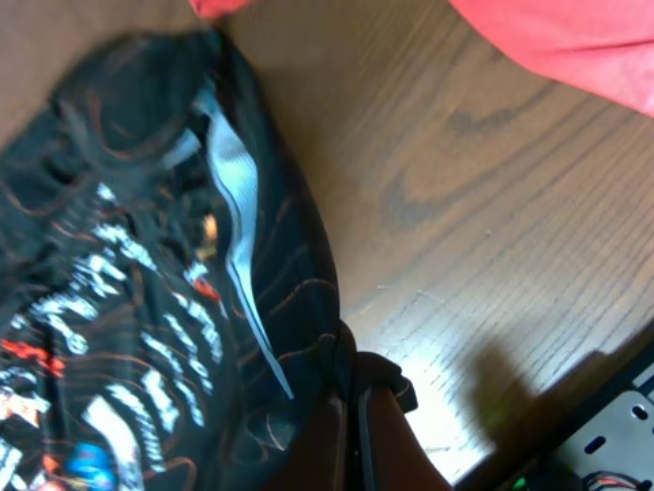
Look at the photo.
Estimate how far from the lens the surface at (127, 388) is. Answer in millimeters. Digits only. 381
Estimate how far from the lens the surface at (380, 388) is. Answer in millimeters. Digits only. 82
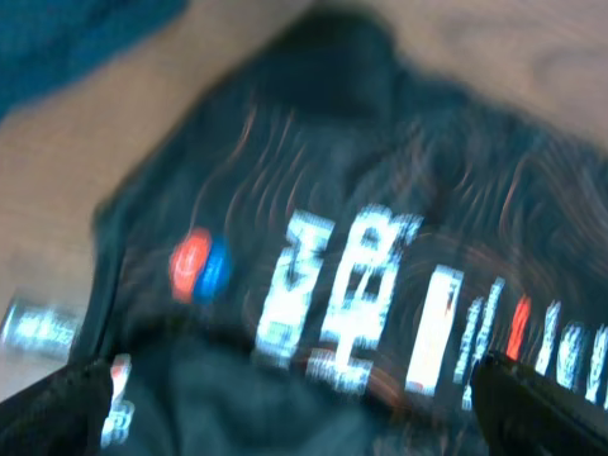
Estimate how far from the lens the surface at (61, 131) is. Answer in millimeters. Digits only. 267
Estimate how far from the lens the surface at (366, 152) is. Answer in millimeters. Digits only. 322
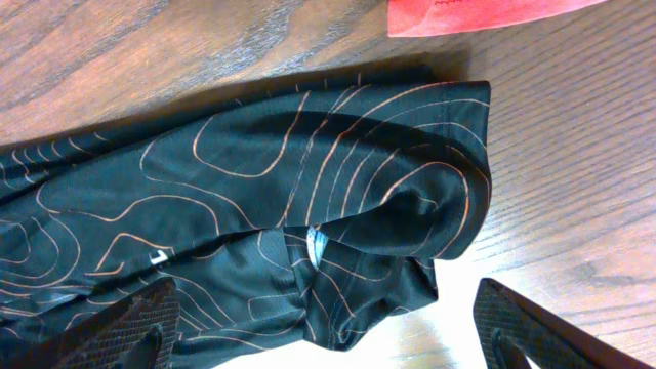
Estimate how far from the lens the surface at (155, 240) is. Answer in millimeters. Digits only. 196
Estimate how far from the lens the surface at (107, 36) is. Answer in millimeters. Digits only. 143
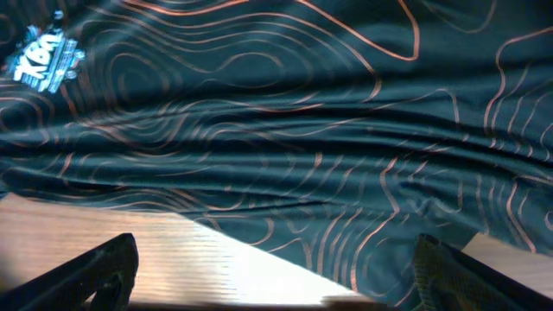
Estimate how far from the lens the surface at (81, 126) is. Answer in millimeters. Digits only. 272
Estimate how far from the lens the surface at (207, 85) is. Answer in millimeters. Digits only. 253
